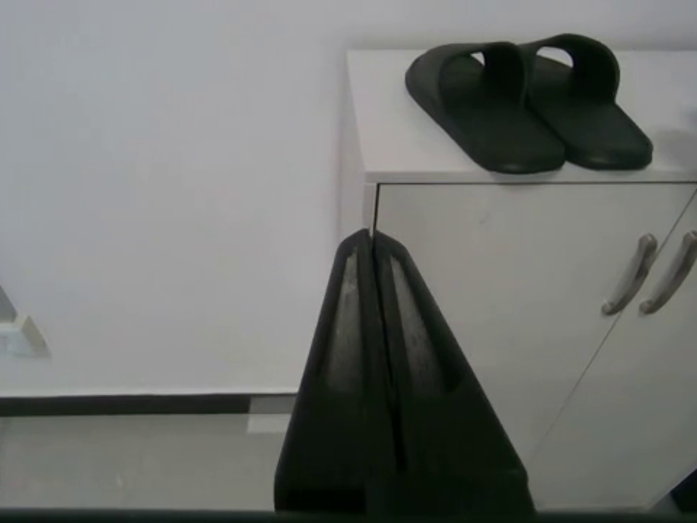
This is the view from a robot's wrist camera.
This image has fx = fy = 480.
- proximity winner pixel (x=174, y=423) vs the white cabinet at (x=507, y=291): The white cabinet at (x=507, y=291)
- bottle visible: False
